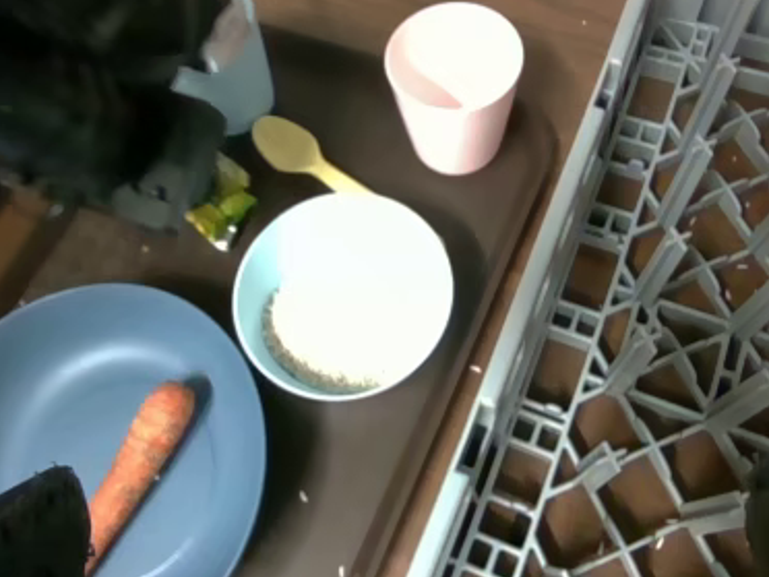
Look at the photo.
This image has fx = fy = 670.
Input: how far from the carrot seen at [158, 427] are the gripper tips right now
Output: 30.4cm.
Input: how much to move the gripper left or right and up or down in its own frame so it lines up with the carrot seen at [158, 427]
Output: 13.4cm left, then 15.5cm down.
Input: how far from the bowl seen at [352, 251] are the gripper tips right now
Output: 31.3cm.
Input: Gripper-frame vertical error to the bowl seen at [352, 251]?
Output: 8.3cm down.
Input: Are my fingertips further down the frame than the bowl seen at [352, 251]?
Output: Yes.
